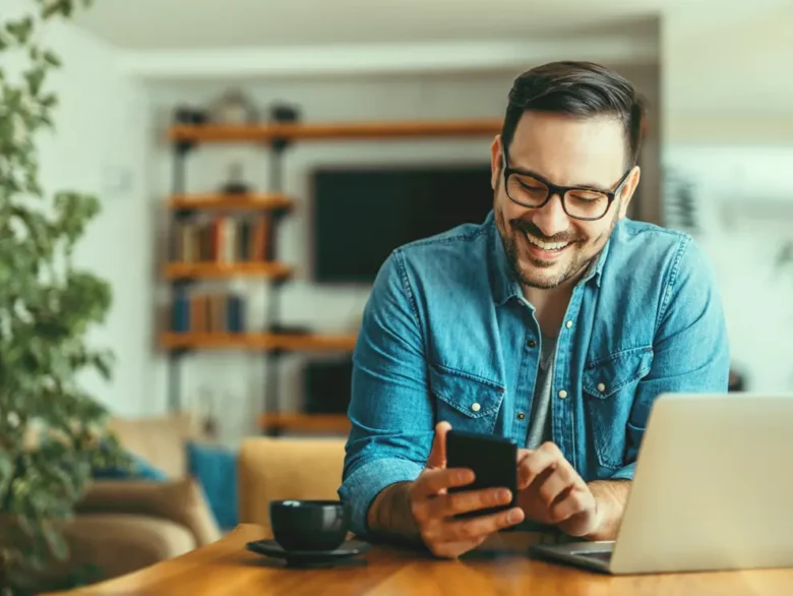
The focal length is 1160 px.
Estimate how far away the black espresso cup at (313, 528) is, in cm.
113.3
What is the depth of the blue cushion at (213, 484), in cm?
470.3
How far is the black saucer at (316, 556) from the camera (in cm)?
113.3
